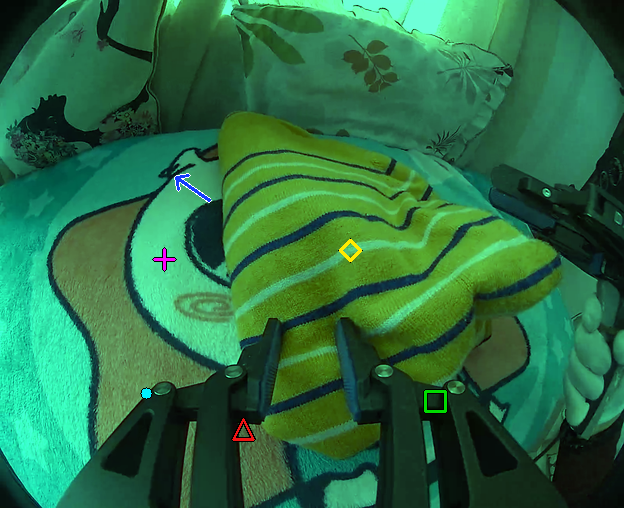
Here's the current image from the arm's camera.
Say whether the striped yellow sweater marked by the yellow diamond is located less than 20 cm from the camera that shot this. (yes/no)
yes
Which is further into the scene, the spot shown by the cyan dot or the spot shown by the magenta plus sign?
the spot shown by the magenta plus sign
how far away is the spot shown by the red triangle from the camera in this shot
11.1 cm
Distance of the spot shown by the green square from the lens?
6.2 cm
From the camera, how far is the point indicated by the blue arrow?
21.1 cm
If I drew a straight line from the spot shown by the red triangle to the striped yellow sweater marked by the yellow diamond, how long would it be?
11.9 cm
